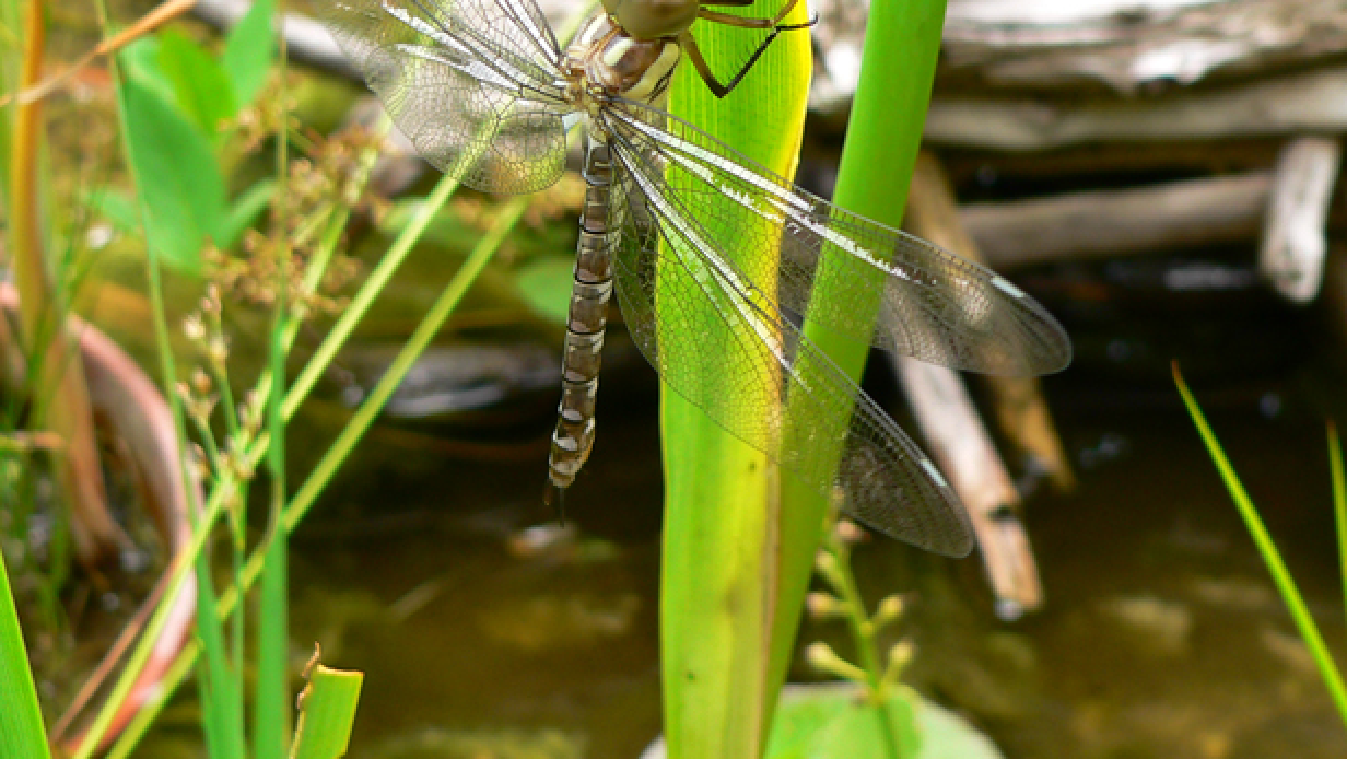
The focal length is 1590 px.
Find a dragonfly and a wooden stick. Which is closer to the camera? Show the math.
Dragonfly: at (648, 180), depth ~ 15.7 cm
Wooden stick: at (1006, 390), depth ~ 29.7 cm
Compare the depths: 15.7 < 29.7
Closer to the camera: dragonfly
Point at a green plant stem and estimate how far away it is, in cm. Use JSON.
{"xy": [309, 493], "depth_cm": 19.2}
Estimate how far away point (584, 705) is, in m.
0.271
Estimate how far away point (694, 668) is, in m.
0.146
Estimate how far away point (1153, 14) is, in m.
0.269
